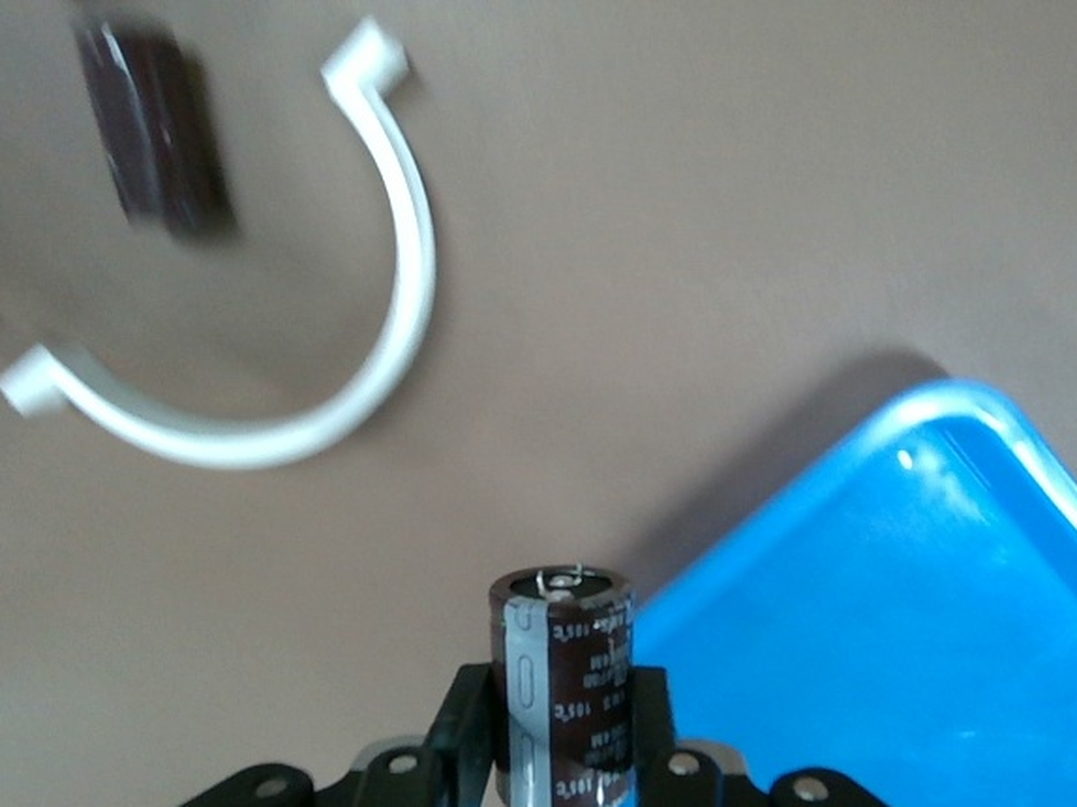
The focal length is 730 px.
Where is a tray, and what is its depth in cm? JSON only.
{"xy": [935, 627], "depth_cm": 33.5}
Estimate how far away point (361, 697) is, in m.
0.344
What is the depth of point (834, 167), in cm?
27.5
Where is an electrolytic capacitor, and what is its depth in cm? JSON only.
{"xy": [560, 618], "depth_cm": 14.3}
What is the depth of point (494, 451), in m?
0.308
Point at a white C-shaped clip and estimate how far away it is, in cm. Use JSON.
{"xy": [47, 380], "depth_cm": 27.7}
